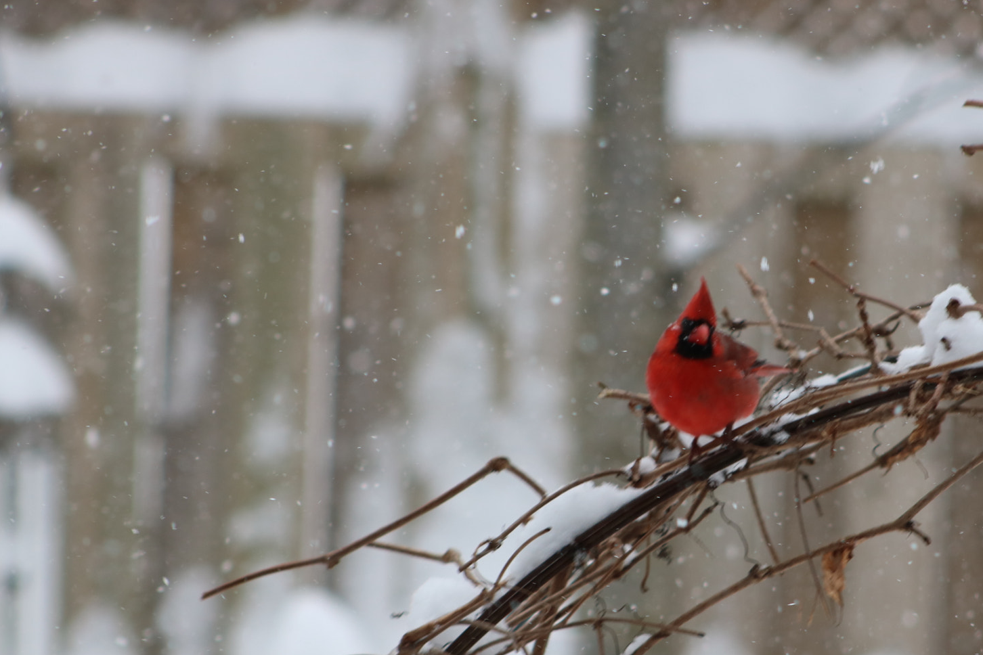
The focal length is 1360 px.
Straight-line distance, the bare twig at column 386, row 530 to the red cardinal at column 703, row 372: 28.5 cm.
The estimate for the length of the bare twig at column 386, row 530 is 26.0 cm.
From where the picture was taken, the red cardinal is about 111.7 cm away.
